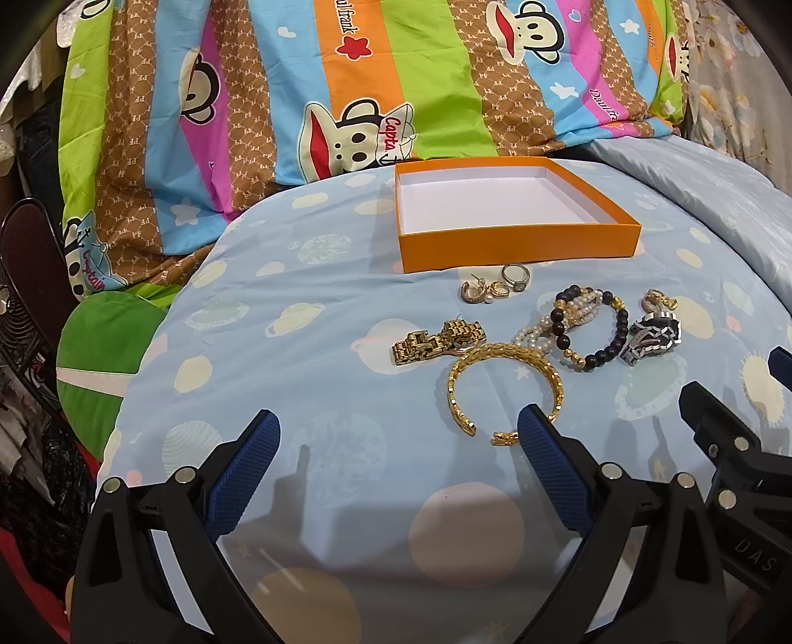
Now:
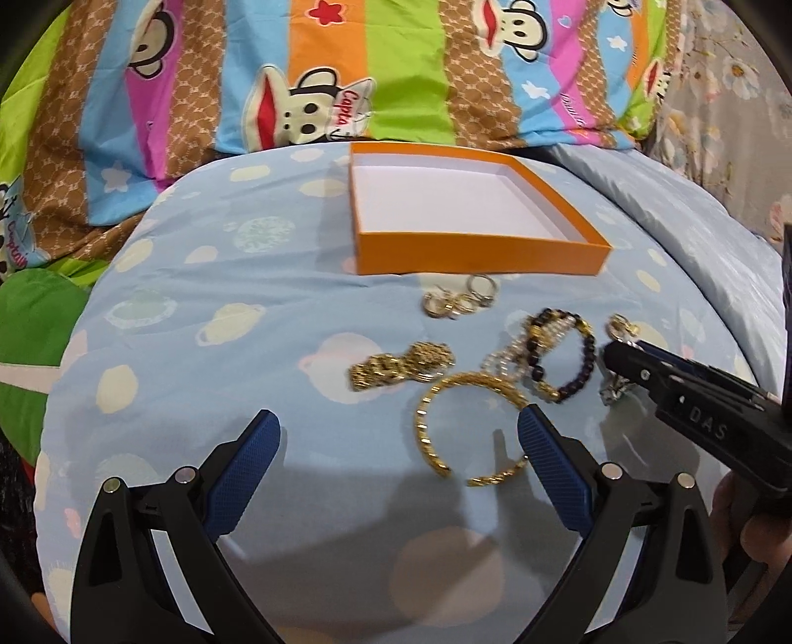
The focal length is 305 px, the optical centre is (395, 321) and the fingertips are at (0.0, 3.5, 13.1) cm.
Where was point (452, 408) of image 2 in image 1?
[483, 376]
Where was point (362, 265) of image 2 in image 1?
[406, 264]
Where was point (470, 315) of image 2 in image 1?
[504, 299]
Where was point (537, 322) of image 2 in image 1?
[562, 297]
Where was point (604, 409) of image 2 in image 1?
[637, 376]
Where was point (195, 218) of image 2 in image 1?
[263, 241]
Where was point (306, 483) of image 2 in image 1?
[347, 440]
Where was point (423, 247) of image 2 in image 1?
[459, 243]
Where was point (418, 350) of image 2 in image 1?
[451, 326]
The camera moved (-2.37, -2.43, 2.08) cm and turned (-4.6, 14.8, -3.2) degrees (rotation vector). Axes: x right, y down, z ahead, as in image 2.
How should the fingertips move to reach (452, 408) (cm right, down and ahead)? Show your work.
Match in image 1: (483, 376)
Lens distortion: small
With the camera's turn undone = (483, 376) rotated by (4.6, -14.8, 3.2) degrees = (399, 352)
Shift in y = 352 - 408 = -56 px
Pixels from centre = 352 - 321 = 31 px
Depth = (focal length * move down - pixels from centre * move ahead) / shift = (305 * (-2.43) - 31 * 2.08) / (-56) = (-741.15 - 64.48) / (-56) = -805.63 / (-56) = 14.4 cm
Right of the camera ≈ 2.8 cm
Down from the camera ≈ 4.3 cm
From the fingertips = (right, down, depth) - fingertips = (2.8, 4.3, 14.4) - (0.0, 3.5, 13.1) = (2.8, 0.8, 1.3) cm
Between the fingers? maybe
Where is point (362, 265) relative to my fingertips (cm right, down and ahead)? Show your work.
Match in image 1: (406, 264)
Lens distortion: small
With the camera's turn undone = (406, 264) rotated by (4.6, -14.8, 3.2) degrees = (330, 235)
Shift in x = 330 - 362 = -32 px
Pixels from centre = 330 - 395 = -65 px
Depth = (focal length * move right - pixels from centre * move ahead) / shift = (305 * (-2.37) - (-65) * 2.08) / (-32) = (-722.85 - (-135.2)) / (-32) = -587.65 / (-32) = 18.4 cm
Right of the camera = (x - centre x) * depth / focal length = (362 - 395) * 18.4 / 305 = -2.0 cm
Down from the camera = (y - centre y) * depth / focal length = (265 - 321) * 18.4 / 305 = -3.4 cm
From the fingertips = (right, down, depth) - fingertips = (-2.0, -3.4, 18.4) - (0.0, 3.5, 13.1) = (-2.0, -6.9, 5.3) cm
Between the fingers? no
